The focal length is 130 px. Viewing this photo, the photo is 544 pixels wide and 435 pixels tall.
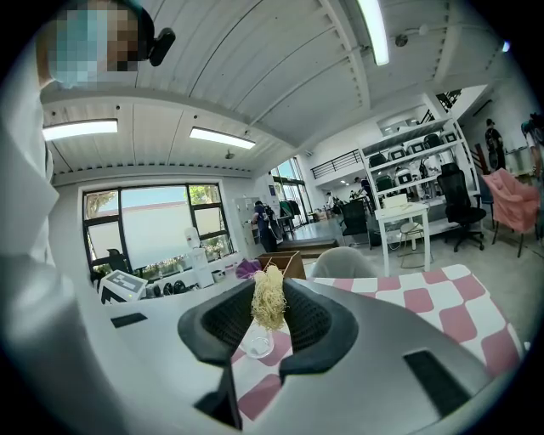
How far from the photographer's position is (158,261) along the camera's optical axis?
2.265 m

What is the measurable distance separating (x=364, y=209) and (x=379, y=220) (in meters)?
1.344

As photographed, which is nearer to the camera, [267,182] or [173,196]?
[173,196]

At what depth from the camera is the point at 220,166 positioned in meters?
3.370

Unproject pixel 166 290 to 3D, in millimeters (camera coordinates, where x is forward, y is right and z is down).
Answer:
(1716, -1861, 1348)

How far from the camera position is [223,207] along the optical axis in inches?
145.31

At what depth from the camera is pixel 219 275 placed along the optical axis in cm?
265.4

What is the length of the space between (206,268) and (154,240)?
1400 millimetres

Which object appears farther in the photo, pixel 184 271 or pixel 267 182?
pixel 267 182

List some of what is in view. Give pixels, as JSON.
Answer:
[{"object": "cup", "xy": [257, 340]}, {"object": "scrubber", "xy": [269, 298]}]

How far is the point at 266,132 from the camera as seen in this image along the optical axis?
2210 millimetres

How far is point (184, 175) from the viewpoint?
9.116 ft

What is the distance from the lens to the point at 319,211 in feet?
20.540

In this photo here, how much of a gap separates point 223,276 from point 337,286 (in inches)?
116.41

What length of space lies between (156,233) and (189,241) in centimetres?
87.2

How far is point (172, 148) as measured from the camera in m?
1.986

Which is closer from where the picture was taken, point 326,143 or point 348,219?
point 348,219

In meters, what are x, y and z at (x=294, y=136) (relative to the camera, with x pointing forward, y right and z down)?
(2.814, 0.584, -1.935)
